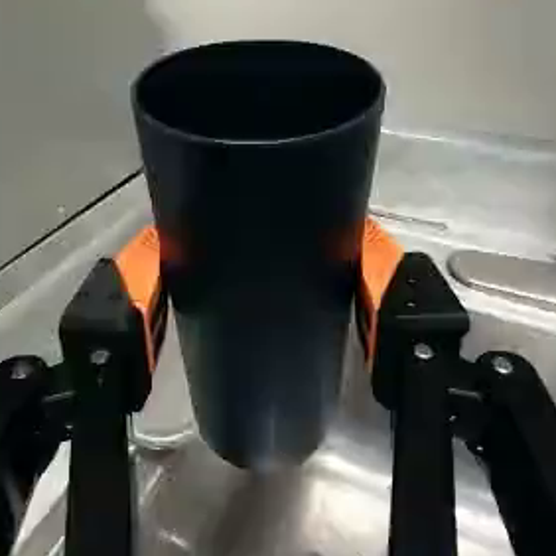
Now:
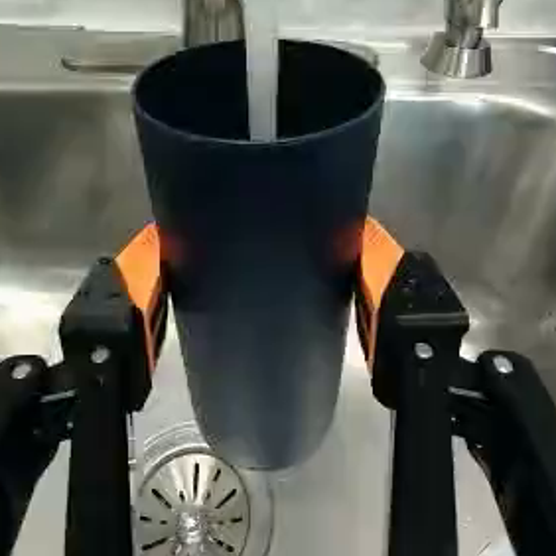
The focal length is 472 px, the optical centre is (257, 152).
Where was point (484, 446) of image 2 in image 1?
on the gripper
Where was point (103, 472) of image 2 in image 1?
on the gripper
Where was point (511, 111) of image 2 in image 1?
out of view
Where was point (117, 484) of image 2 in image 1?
on the gripper
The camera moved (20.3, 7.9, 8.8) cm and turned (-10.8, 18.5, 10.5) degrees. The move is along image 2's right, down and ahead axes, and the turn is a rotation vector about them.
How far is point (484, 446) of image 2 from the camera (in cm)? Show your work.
Match in image 1: it moves with the camera, so can't triangulate
Depth ≈ 11.7 cm
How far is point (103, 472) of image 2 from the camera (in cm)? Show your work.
Match in image 1: it moves with the camera, so can't triangulate
Depth ≈ 9.7 cm
